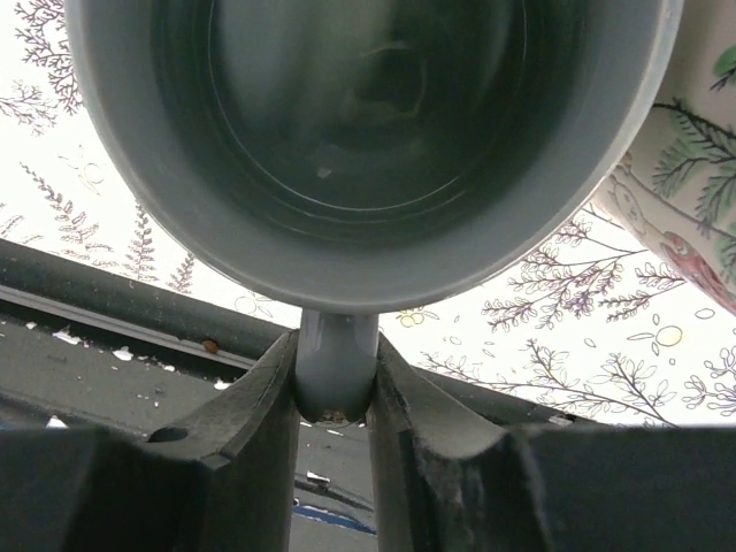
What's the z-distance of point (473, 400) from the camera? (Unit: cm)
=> Approx. 20.9 cm.
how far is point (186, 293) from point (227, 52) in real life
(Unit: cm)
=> Approx. 11.2 cm.
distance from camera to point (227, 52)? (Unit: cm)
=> Approx. 10.3 cm.
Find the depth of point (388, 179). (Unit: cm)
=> Approx. 11.1 cm.
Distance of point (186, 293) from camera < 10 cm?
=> No.
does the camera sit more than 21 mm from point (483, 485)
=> Yes.
